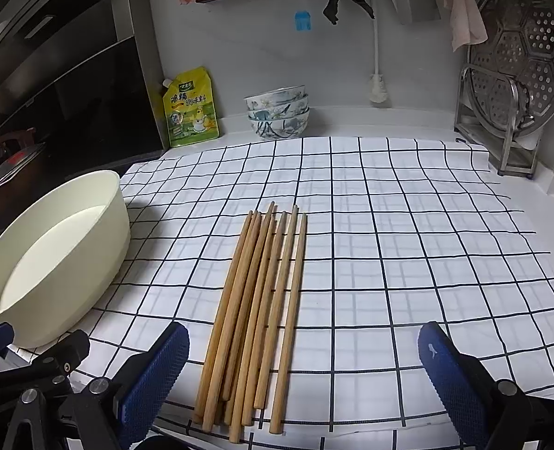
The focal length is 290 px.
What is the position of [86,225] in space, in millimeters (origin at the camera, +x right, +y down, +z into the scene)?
(-291, -6, 364)

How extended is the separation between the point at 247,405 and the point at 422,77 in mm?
639

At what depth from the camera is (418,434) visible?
129 mm

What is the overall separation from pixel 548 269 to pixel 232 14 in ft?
2.259

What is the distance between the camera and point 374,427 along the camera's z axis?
5.51 inches

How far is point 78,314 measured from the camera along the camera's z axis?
23.5 cm

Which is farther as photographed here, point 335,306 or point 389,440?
point 335,306

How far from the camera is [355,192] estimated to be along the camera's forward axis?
361 millimetres

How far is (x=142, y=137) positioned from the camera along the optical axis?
60.1 centimetres

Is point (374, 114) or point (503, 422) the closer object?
point (503, 422)

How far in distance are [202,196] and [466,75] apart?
563 mm

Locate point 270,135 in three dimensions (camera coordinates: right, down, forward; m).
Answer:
(-0.013, -0.162, 0.503)

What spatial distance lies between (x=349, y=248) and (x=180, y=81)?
21.95 inches

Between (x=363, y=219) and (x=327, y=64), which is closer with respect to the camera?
(x=363, y=219)

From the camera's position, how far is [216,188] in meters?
0.419

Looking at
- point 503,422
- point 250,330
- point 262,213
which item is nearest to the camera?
point 503,422

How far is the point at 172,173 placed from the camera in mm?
490

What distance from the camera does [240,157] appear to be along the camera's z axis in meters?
0.479

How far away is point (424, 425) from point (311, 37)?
0.630 m

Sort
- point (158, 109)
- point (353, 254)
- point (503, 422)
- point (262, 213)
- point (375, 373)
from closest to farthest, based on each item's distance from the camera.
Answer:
point (503, 422) < point (375, 373) < point (353, 254) < point (262, 213) < point (158, 109)

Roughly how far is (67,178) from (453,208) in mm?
954

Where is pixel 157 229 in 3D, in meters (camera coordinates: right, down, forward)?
(-0.162, 0.003, 0.361)

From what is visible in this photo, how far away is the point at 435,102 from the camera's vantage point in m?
0.518
